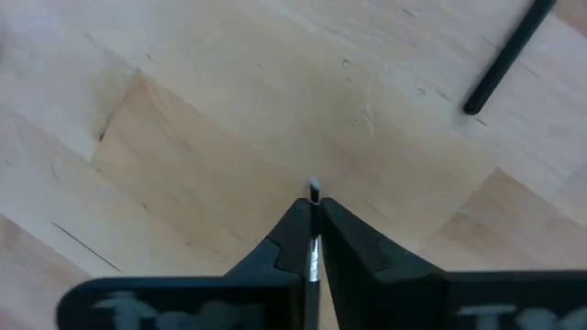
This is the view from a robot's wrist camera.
pixel column 504, row 236 depth (metres) = 0.101
pixel column 248, row 170 z-depth (metres) = 0.107
Distance (pixel column 504, row 236, pixel column 95, row 118) (metres) = 0.152
pixel column 95, row 118 distance to camera (metres) = 0.110
d(pixel column 248, row 170, pixel column 404, row 88) (metres) = 0.059
pixel column 73, row 26 ↔ pixel column 86, row 236 distance (metres) = 0.081
pixel column 86, row 236 range from camera (metres) = 0.122
pixel column 73, row 26 depth (metres) = 0.103
